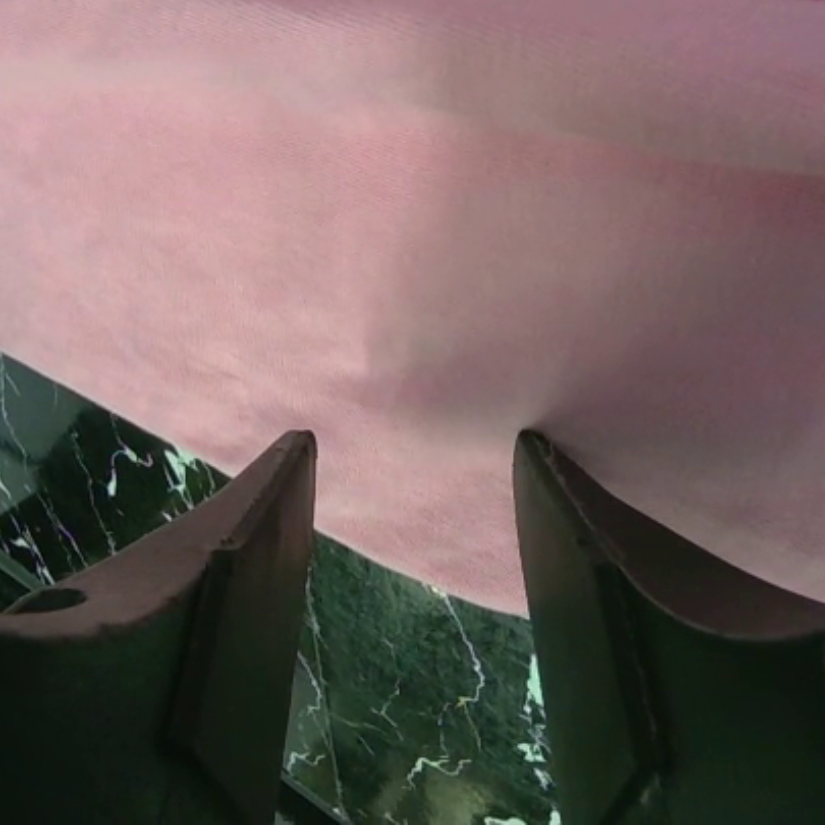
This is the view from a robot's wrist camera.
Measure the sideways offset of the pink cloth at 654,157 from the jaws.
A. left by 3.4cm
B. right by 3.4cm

B. right by 3.4cm

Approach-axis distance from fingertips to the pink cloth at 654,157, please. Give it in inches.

0.4in

